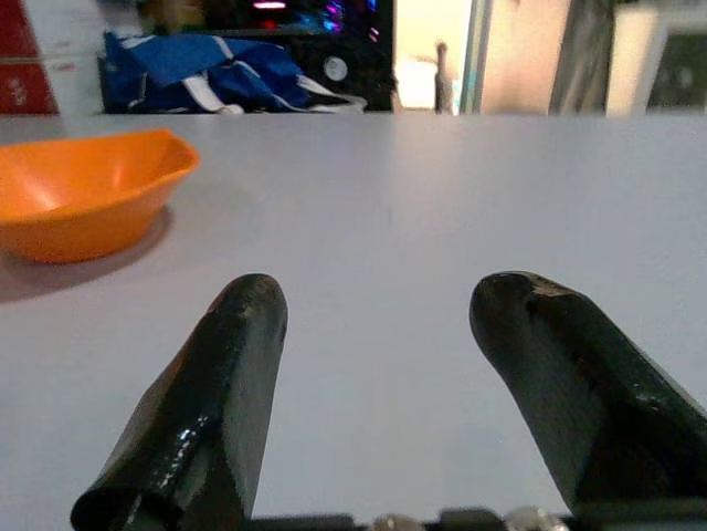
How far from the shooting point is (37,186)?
1.178 feet

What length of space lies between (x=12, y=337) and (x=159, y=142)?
0.680 feet

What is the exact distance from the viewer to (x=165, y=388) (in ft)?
0.205

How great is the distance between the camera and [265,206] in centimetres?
38.3

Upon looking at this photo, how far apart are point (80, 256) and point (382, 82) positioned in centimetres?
84.4

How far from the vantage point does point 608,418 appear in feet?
0.208

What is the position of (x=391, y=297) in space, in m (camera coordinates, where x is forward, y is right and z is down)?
(0.256, 0.021, 0.021)

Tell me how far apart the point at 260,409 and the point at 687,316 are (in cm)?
24.0

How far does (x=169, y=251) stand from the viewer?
12.41 inches

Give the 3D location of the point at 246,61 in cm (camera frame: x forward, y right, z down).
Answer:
(84.2, -20.3, -37.5)

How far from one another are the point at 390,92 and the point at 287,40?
24.8cm

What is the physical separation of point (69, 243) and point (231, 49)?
67.5cm

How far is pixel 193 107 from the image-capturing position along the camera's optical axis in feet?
2.695

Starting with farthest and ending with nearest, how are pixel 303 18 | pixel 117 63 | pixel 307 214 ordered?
1. pixel 303 18
2. pixel 117 63
3. pixel 307 214

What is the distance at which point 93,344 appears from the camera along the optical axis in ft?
0.751

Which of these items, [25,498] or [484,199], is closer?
[25,498]

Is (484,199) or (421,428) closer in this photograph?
(421,428)

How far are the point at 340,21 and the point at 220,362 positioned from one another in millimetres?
1172

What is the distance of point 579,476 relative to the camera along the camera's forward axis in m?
0.072

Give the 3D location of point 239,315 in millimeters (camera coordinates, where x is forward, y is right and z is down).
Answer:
(78, -20, 10)

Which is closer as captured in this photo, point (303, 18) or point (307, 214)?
point (307, 214)

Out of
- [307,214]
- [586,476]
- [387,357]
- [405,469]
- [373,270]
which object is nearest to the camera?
[586,476]

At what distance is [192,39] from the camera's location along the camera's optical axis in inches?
32.79
